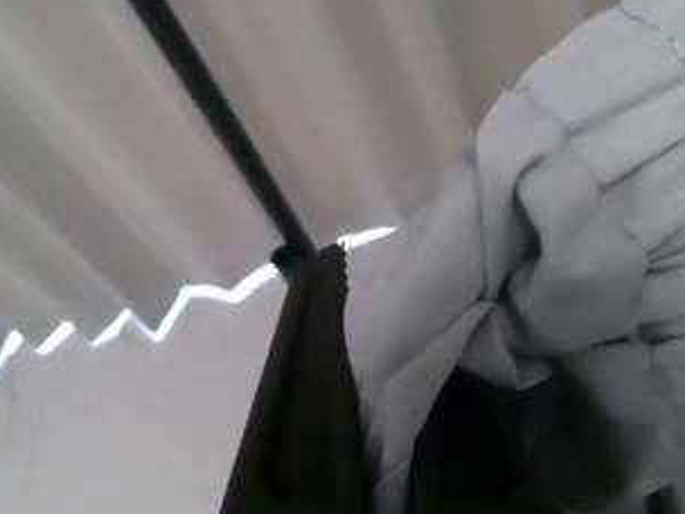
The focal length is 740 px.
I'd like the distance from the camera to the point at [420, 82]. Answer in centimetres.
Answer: 128.5 cm
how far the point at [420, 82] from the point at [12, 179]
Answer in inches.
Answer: 29.8 in
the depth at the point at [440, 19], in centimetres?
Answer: 119.0 cm
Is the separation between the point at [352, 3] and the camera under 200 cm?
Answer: yes
